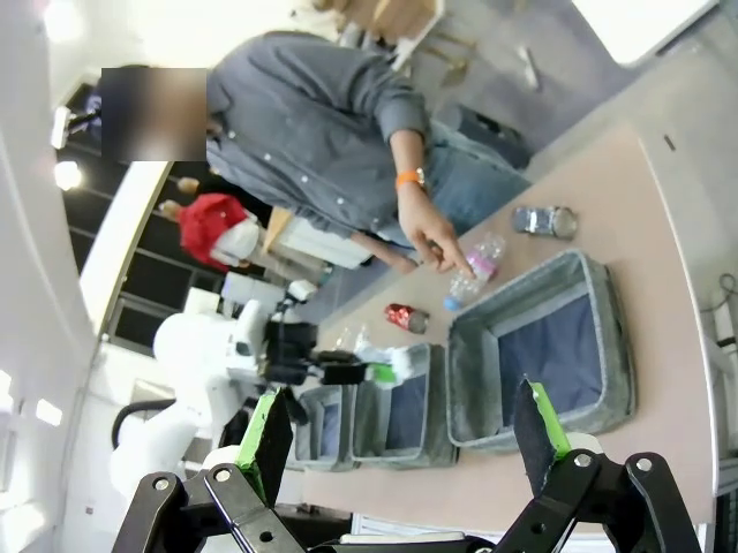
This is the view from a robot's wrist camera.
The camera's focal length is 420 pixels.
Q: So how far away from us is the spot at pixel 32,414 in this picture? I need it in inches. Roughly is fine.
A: About 111in.
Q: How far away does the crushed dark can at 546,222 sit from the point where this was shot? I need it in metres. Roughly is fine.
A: 0.63m, roughly.
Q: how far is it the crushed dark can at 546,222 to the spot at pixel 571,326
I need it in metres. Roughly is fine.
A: Approximately 0.17m.
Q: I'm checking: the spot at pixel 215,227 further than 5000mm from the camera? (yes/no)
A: no
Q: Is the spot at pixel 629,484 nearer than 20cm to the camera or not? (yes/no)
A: yes
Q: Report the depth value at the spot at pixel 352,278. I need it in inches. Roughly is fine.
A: The spot at pixel 352,278 sits about 142in away.
